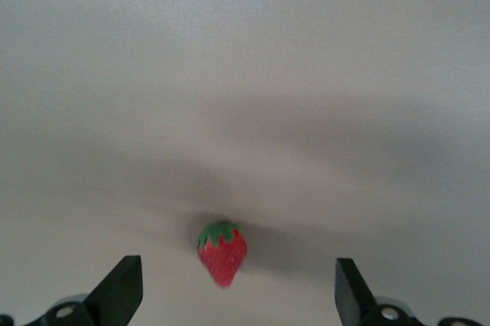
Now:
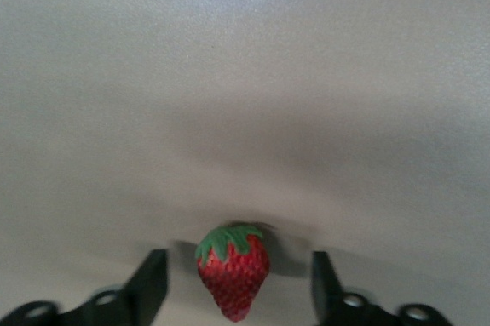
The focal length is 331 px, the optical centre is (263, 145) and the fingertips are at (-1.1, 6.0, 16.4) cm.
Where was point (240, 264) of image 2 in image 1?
[227, 250]
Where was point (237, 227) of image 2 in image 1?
[225, 224]
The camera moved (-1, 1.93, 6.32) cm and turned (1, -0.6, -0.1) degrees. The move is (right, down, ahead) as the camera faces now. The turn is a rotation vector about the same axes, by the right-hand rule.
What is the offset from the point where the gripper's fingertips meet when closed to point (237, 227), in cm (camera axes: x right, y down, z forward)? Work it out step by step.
Match in image 1: (225, 224)
Lens distortion: small
Corrected for the turn = (225, 224) rotated by (-1, 0.6, 0.1) degrees = (228, 230)
Parallax in x = 228 - 237 = -9 px, too small to triangulate
Depth by eye ≈ 14.4 cm
Right of the camera = (x - centre x) · depth / focal length = (237 - 263) · 14.4 / 331 = -1.1 cm
Down from the camera = (y - centre y) · depth / focal length = (227 - 145) · 14.4 / 331 = 3.6 cm
Offset = (right, down, depth) - fingertips = (-1.1, 3.6, 14.4) - (-1.1, 6.0, 16.4) = (0.0, -2.4, -2.0) cm
If I closed now, would that point be between the fingertips? no
